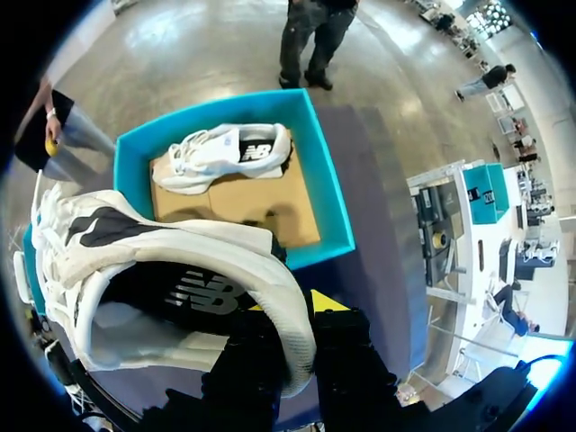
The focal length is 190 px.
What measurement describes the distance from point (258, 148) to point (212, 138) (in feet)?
0.319

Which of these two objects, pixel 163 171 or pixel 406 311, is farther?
pixel 406 311

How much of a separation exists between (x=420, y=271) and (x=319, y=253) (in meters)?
0.423

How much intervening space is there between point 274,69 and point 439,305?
2879mm

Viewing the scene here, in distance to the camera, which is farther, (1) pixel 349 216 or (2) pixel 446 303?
(2) pixel 446 303

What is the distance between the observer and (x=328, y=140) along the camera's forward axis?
1.455 feet

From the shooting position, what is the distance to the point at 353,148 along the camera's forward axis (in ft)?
1.509

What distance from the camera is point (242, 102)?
27.4 cm

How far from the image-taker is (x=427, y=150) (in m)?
1.619

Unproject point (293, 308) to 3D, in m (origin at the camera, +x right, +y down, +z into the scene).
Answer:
(-0.003, 0.037, 0.075)

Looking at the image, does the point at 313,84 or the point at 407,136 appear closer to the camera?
the point at 313,84

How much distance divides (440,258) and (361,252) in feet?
3.407

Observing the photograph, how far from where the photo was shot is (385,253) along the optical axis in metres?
0.462

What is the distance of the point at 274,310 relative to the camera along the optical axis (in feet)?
0.233

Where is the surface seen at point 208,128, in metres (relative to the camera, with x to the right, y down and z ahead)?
(-0.182, -0.184, 0.311)

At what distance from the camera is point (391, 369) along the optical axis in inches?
18.04

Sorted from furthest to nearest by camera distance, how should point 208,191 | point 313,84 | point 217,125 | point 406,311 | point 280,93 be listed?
point 313,84 > point 406,311 > point 208,191 > point 217,125 > point 280,93

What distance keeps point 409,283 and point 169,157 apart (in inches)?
27.06

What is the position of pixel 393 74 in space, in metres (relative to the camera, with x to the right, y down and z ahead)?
(1.172, -1.848, 1.627)

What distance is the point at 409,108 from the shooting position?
161.5cm

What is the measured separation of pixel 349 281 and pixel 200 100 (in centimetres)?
156.4

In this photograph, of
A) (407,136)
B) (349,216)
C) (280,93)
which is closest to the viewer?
(280,93)

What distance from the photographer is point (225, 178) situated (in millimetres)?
374
